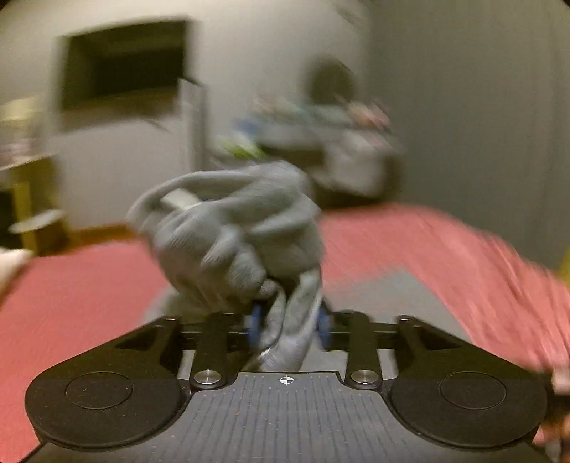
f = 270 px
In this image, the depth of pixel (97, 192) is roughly 1.56 meters.
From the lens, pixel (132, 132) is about 1.54 meters away.
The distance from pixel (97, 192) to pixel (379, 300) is 1.97 meters.
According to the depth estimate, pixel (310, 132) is 1.56 meters from the camera.
